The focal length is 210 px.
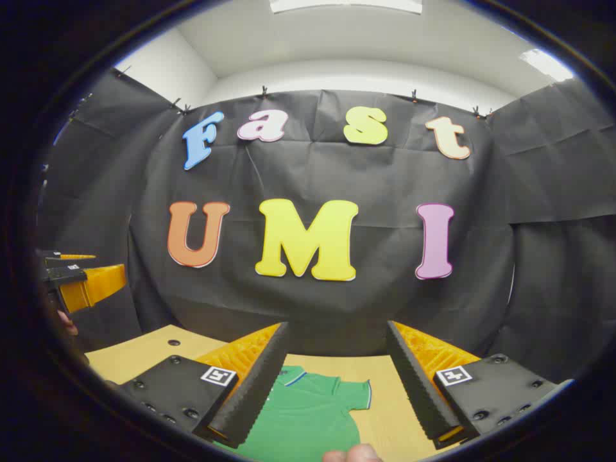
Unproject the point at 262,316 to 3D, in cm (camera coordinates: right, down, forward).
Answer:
(-17.7, 35.2, 69.0)

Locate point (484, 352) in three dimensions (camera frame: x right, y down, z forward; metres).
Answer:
(0.792, 0.653, 0.512)

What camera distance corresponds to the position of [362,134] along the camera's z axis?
80.0 centimetres

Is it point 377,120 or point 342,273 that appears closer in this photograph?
point 342,273

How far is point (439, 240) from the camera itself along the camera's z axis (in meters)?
0.64

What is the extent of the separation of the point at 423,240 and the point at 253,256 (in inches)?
24.45

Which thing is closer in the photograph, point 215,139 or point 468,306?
point 468,306

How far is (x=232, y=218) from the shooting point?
763 mm

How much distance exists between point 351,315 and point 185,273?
2.261ft

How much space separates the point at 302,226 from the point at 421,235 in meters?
0.43

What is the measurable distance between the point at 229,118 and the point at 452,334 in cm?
155.7

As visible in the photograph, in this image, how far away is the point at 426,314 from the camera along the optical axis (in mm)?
613

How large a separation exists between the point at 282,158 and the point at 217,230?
415mm

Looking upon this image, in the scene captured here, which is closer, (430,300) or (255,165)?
(430,300)

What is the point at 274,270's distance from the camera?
0.72 meters

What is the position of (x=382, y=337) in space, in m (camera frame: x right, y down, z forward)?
(0.265, 0.451, 0.633)

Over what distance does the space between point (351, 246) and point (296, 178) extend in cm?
36.2

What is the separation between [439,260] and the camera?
62.9cm

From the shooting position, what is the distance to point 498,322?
52.4cm

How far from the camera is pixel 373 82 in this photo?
90.7 centimetres

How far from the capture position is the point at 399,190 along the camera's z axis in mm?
714
